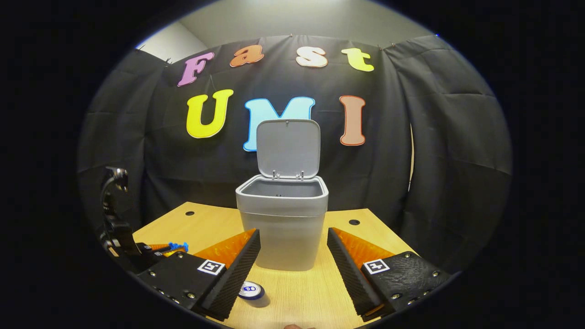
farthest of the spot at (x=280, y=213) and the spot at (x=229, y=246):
the spot at (x=280, y=213)
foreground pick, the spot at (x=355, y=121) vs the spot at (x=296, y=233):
the spot at (x=296, y=233)
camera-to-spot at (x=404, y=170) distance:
63.7 cm
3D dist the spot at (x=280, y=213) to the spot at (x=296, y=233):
6.7 cm
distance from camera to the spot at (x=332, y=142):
68.0 cm
